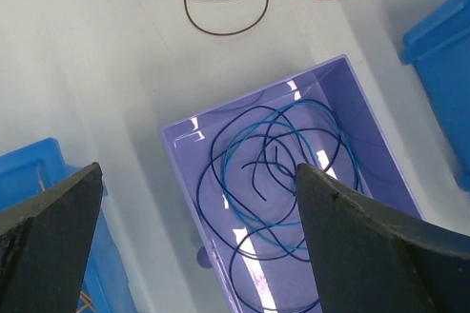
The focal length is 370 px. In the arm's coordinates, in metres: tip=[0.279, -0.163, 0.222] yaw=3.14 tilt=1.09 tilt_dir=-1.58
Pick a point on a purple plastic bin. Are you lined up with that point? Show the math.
Purple plastic bin: at (281, 283)
Where the gripper would land if lowered vertically: (196, 192)
Error right in the picture ≈ 0.077 m
Error up in the picture ≈ -0.084 m
Picture right, in the arm's axes = (cos(yaw), sin(yaw)) = (cos(3.14), sin(3.14)) = (-1.000, 0.002)
Picture up, in the arm's axes = (-sin(yaw), cos(yaw)) = (-0.002, -1.000)
Move = error right · picture right + error up · picture up = 0.077 · (-1.000, 0.002) + (-0.084) · (-0.002, -1.000) = (-0.077, 0.084) m
Target = tip + move = (0.279, -0.163) + (-0.077, 0.084) = (0.202, -0.079) m
Length of the move = √((-0.077)² + 0.084²) = 0.114 m
Lined up (within 0.02 m)? 0.114 ≥ 0.02, so no
